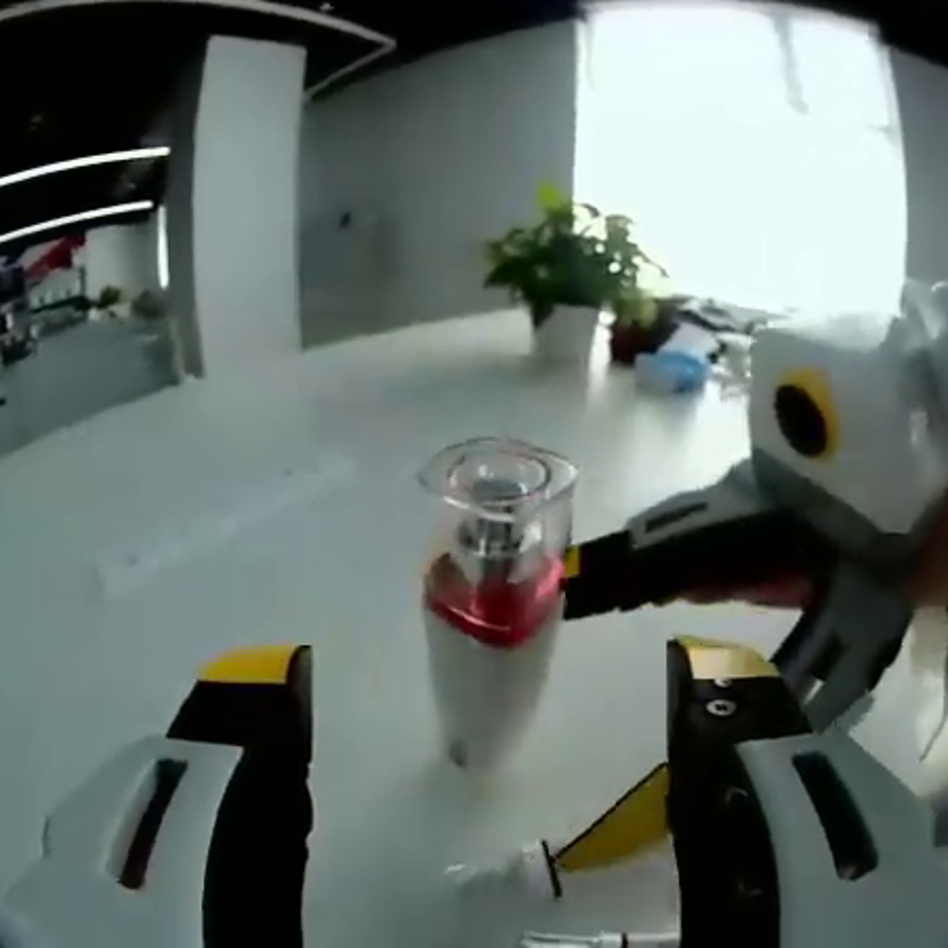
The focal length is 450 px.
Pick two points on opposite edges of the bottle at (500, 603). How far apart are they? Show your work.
Physical size ~ 4.2 cm
Edges: (423, 603), (562, 603)
Apparent size = 562 - 423 = 139 px
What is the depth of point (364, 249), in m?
2.748
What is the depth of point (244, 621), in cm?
26.1
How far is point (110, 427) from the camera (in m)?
0.572
